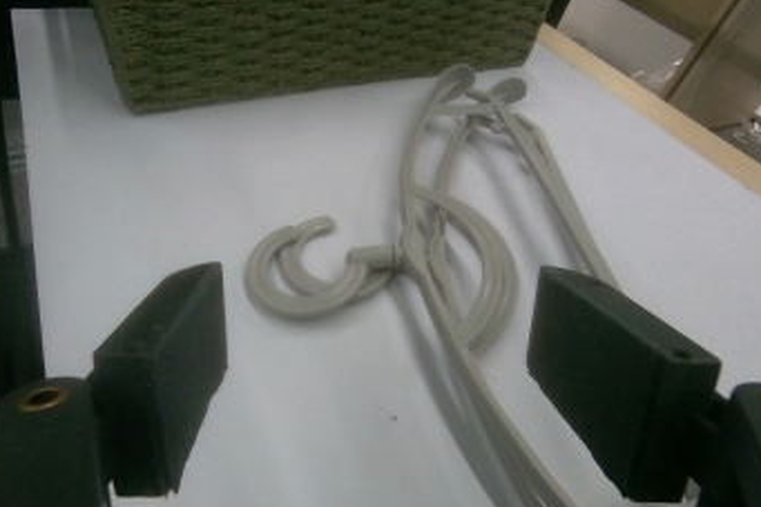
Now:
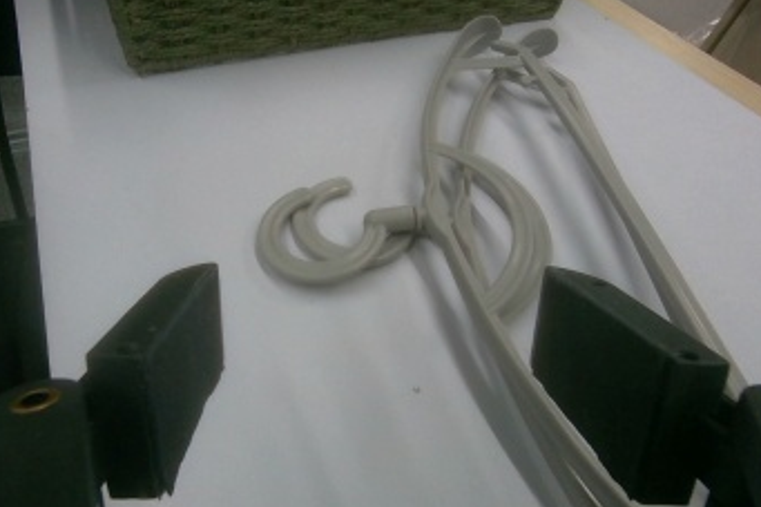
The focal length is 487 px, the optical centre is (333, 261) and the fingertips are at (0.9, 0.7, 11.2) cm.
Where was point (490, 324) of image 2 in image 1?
[461, 357]
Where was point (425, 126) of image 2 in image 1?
[403, 168]
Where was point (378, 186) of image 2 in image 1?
[359, 225]
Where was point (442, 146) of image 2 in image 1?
[419, 187]
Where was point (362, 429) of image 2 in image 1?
[344, 455]
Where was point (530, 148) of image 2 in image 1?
[499, 190]
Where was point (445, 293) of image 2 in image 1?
[421, 327]
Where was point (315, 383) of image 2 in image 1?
[300, 411]
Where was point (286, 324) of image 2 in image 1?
[273, 356]
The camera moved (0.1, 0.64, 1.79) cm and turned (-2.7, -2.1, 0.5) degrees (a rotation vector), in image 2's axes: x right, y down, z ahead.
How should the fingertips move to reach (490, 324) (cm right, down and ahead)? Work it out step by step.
Match in image 1: (461, 357)
Lens distortion: small
With the camera's turn undone = (461, 357) rotated by (2.7, 2.1, -0.5) degrees = (480, 333)
Shift in x = 480 − 490 = -10 px
Pixels from centre = 480 − 333 = 147 px
Depth = (focal length × move right − pixels from centre × move ahead) ÷ shift = (487 × 0.1 − 147 × 1.79) ÷ (-10) = (48.7 − 263.13) ÷ (-10) = -214.43 ÷ (-10) = 21.4 cm
Right of the camera = (x − centre x) × depth ÷ focal length = (490 − 333) × 21.4 ÷ 487 = 6.9 cm
Down from the camera = (y − centre y) × depth ÷ focal length = (324 − 261) × 21.4 ÷ 487 = 2.8 cm
Offset = (right, down, depth) − fingertips = (6.9, 2.8, 21.4) − (0.9, 0.7, 11.2) = (6.0, 2.1, 10.2) cm
Would the fingertips close on that exact spot? no
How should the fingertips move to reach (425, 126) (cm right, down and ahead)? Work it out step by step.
Match in image 1: (403, 168)
Lens distortion: small
With the camera's turn undone = (403, 168) rotated by (2.7, 2.1, -0.5) degrees = (421, 143)
Shift in y = 143 − 126 = 17 px
Pixels from centre = 143 − 261 = -118 px
Depth = (focal length × move down − pixels from centre × move ahead) ÷ shift = (487 × 0.64 − (-118) × 1.79) ÷ 17 = (311.68 − (-211.22)) ÷ 17 = 522.9 ÷ 17 = 30.8 cm
Right of the camera = (x − centre x) × depth ÷ focal length = (425 − 333) × 30.8 ÷ 487 = 5.8 cm
Down from the camera = (y − centre y) × depth ÷ focal length = (126 − 261) × 30.8 ÷ 487 = -8.5 cm
Offset = (right, down, depth) − fingertips = (5.8, -8.5, 30.8) − (0.9, 0.7, 11.2) = (4.9, -9.2, 19.6) cm
Would the fingertips close on that exact spot? no
